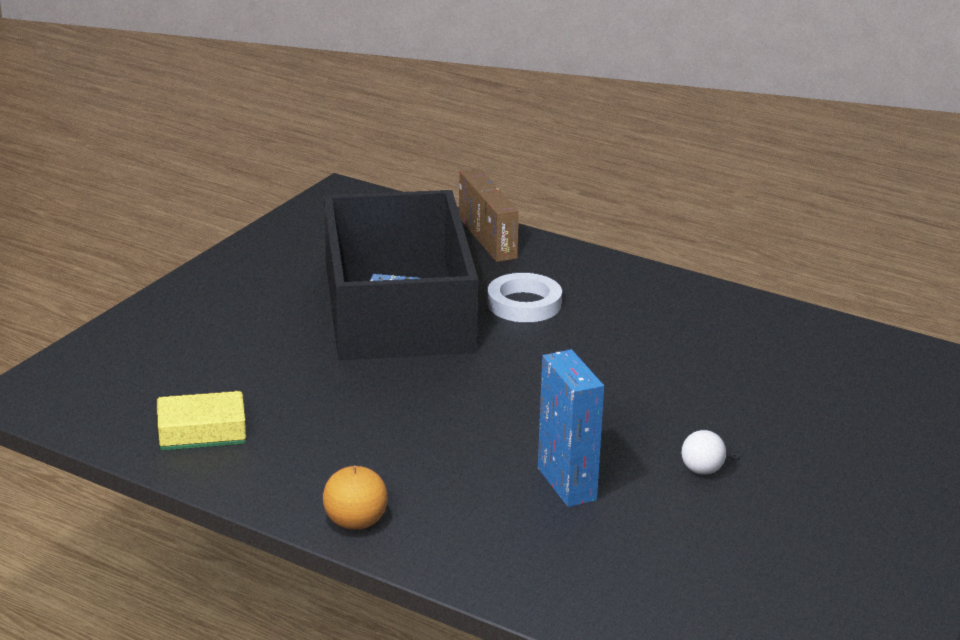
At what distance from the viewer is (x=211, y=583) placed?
3.419m

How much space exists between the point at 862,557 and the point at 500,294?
0.741m

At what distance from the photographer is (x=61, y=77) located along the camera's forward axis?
5.831 m

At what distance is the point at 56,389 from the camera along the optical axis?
2.316 metres

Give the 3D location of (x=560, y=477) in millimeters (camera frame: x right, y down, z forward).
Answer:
(101, 197, 2101)

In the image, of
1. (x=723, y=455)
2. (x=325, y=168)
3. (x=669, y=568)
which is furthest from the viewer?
(x=325, y=168)

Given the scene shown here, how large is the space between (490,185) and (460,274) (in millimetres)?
295

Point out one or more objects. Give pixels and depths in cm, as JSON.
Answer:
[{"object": "box", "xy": [488, 214], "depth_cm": 266.9}]

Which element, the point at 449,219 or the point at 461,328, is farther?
the point at 449,219

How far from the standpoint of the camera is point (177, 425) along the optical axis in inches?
85.63

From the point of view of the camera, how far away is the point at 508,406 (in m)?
2.299

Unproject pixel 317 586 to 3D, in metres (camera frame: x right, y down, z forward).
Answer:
(-0.331, 0.542, 3.417)

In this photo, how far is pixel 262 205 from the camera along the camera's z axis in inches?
195.62

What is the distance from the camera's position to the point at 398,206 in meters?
2.611

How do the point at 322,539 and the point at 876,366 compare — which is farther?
the point at 876,366

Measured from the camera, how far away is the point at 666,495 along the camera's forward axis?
6.965ft

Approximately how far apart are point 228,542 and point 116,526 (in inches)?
9.85

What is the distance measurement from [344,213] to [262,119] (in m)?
3.019
